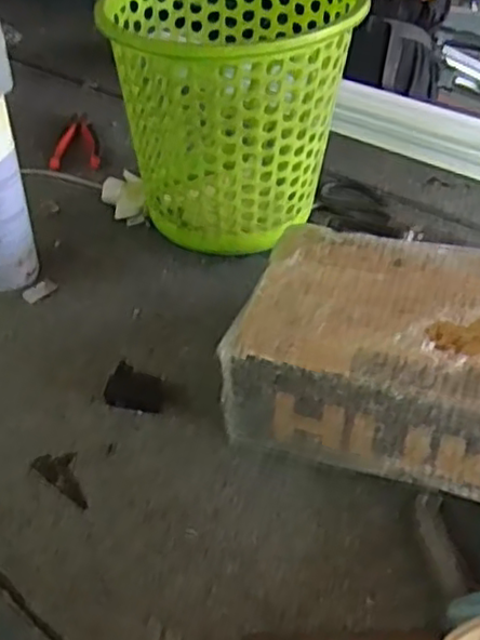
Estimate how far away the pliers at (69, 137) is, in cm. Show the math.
Edges: (85, 116), (49, 169)
Actual size across the line of sight ≈ 8.7 cm
Apparent size = √((85 - 49)² + (169 - 116)²) = 64 px
Focal length ≈ 720 px
Depth = focal length × actual size / apparent size = 720 × 8.7 / 64 = 97.9 cm
